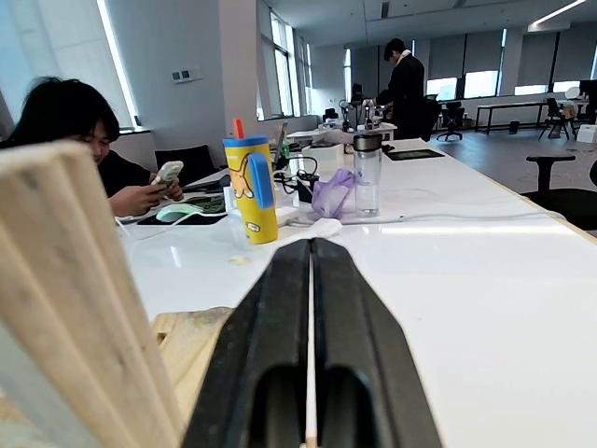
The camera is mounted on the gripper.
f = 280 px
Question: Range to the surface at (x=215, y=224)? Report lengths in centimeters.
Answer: 73.3

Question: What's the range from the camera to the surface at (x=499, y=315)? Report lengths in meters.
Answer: 0.329

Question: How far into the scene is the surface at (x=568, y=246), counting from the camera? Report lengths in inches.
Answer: 17.8

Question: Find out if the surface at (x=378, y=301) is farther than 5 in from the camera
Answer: no

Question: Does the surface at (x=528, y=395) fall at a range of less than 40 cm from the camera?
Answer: yes

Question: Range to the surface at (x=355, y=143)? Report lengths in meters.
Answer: 0.637

